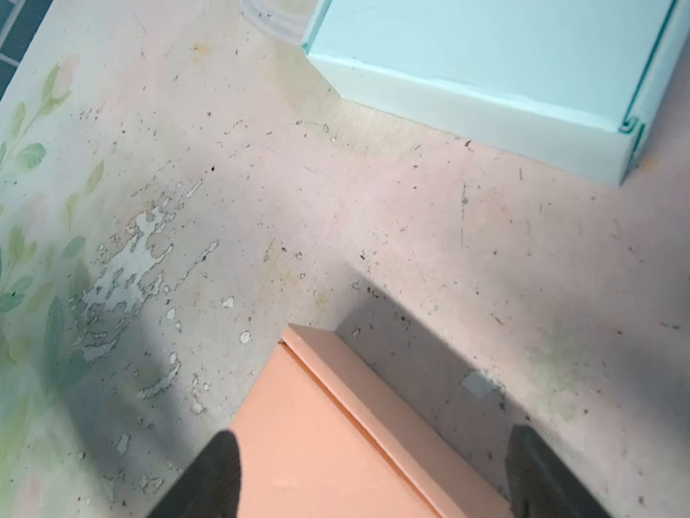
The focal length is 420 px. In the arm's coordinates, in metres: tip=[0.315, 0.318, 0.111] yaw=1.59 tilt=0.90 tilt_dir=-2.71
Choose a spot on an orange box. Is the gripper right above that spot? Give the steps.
Orange box: at (358, 489)
Spot straight below the gripper: (467, 411)
Offset right in the picture ≈ -0.030 m
Offset up in the picture ≈ -0.021 m
Picture right, in the arm's axes = (cos(yaw), sin(yaw)) = (cos(1.59), sin(1.59)) = (-0.019, 1.000)
Picture up, in the arm's axes = (-sin(yaw), cos(yaw)) = (-1.000, -0.019)
Move = offset right × picture right + offset up × picture up = -0.030 × (-0.019, 1.000) + (-0.021) × (-1.000, -0.019) = (0.022, -0.030) m
New position = tip + move = (0.315, 0.318) + (0.022, -0.030) = (0.337, 0.288) m
Length of the move = √(0.022² + (-0.030)²) = 0.037 m
Lined up (within 0.02 m)? 0.037 ≥ 0.02, so no
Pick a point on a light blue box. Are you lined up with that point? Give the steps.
Light blue box: at (502, 18)
Spot straight below the gripper: (467, 411)
Offset right in the picture ≈ 0.039 m
Offset up in the picture ≈ 0.135 m
Picture right, in the arm's axes = (cos(yaw), sin(yaw)) = (cos(1.59), sin(1.59)) = (-0.019, 1.000)
Picture up, in the arm's axes = (-sin(yaw), cos(yaw)) = (-1.000, -0.019)
Move = offset right × picture right + offset up × picture up = 0.039 × (-0.019, 1.000) + 0.135 × (-1.000, -0.019) = (-0.136, 0.036) m
New position = tip + move = (0.315, 0.318) + (-0.136, 0.036) = (0.179, 0.354) m
Length of the move = √((-0.136)² + 0.036²) = 0.141 m
Lined up (within 0.02 m)? 0.141 ≥ 0.02, so no
